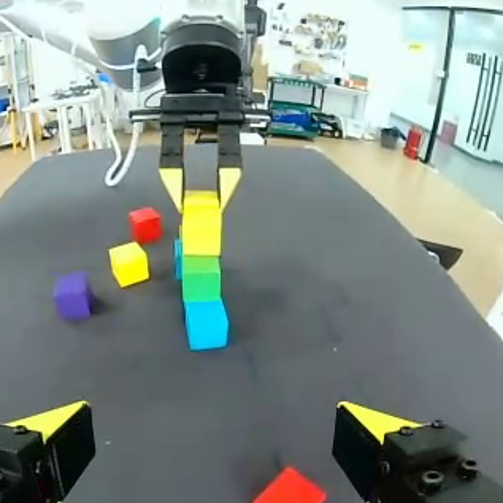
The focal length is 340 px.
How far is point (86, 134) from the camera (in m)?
3.348
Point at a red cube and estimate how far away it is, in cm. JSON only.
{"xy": [146, 222], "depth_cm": 38.0}
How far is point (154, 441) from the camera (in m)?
0.206
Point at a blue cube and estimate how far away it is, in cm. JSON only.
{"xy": [207, 321], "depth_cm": 26.1}
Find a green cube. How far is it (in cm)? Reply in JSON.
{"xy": [200, 270], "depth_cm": 26.0}
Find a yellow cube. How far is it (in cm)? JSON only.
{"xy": [129, 261], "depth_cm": 31.6}
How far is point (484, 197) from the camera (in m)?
3.003
